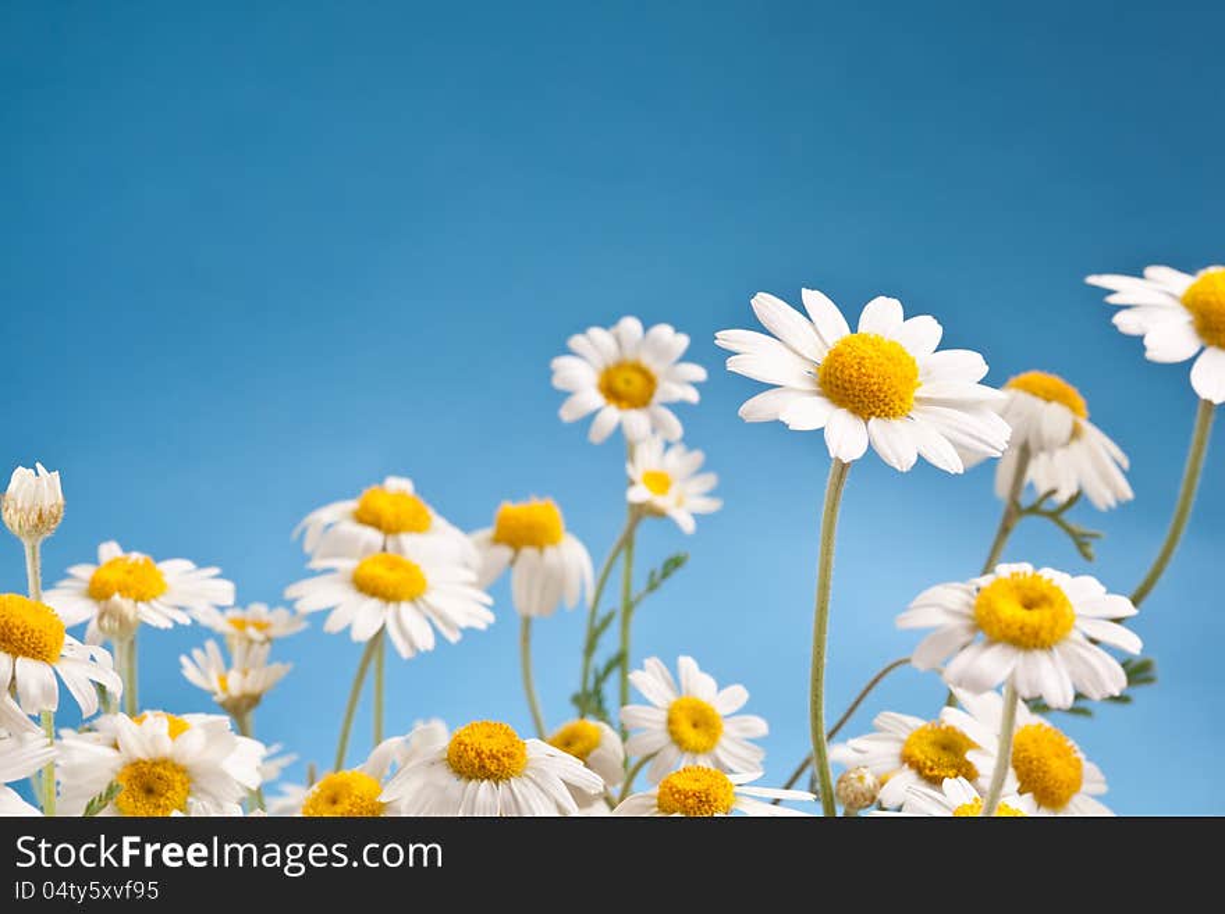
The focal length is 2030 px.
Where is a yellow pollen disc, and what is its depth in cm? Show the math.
Position in the image: (1025, 611)
Endpoints: (975, 603), (1075, 619)
Span in pixels = sqrt((1075 - 975)^2 + (619 - 603)^2) = 101 px
Actual span ≈ 1.0 cm
Distance = focal length * actual span / span in pixels = 2030 * 1.0 / 101 = 20.1 cm
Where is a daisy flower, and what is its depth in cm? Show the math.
Position in the image: (866, 381)
Endpoints: (716, 334), (1005, 429)
Span in pixels = sqrt((1005 - 716)^2 + (429 - 334)^2) = 304 px
Actual span ≈ 3.3 cm
Distance = focal length * actual span / span in pixels = 2030 * 3.3 / 304 = 22.0 cm
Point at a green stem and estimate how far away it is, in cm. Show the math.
Position in the image: (823, 630)
Endpoints: (823, 811), (834, 461)
Span in pixels = sqrt((834 - 823)^2 + (811 - 461)^2) = 350 px
Actual span ≈ 3.8 cm
Distance = focal length * actual span / span in pixels = 2030 * 3.8 / 350 = 22.0 cm
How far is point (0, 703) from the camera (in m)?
0.220
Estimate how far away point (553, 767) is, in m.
0.231
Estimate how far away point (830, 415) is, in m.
0.217
